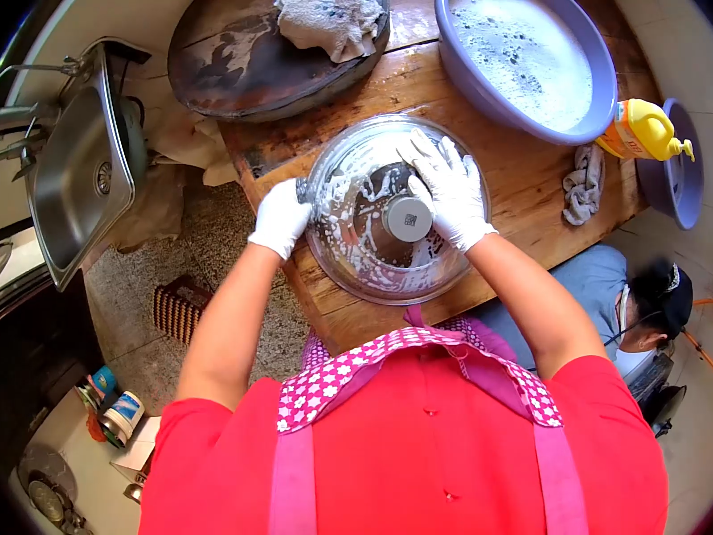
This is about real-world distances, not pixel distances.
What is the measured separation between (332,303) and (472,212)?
0.295 m

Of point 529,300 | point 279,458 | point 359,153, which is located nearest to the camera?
point 279,458

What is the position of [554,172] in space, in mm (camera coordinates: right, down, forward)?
(393, -191, 418)

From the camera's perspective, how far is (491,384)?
0.168m

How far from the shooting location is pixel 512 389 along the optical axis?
0.510 ft

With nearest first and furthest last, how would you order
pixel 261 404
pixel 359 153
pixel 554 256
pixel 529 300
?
pixel 261 404, pixel 529 300, pixel 359 153, pixel 554 256

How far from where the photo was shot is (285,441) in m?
0.150

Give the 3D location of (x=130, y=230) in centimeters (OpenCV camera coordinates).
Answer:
(-79.4, -12.7, 71.3)

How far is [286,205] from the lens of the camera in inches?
14.66

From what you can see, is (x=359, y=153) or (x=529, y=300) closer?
(x=529, y=300)

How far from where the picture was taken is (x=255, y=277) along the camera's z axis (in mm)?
315

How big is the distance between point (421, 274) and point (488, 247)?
125 mm

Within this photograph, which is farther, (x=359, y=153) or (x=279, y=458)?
(x=359, y=153)

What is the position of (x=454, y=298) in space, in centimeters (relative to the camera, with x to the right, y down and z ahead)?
(18.8, 5.9, 50.2)

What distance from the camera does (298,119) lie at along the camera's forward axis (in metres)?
0.413

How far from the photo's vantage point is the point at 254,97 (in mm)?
339

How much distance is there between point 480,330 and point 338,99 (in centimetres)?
57.7

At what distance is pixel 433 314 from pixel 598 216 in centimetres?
46.2

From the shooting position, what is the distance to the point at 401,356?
22.2 cm

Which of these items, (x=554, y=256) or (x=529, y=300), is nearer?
(x=529, y=300)

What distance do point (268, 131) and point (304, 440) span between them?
1.491ft

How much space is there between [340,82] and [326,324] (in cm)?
42.8

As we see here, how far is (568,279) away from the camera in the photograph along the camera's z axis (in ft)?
1.520
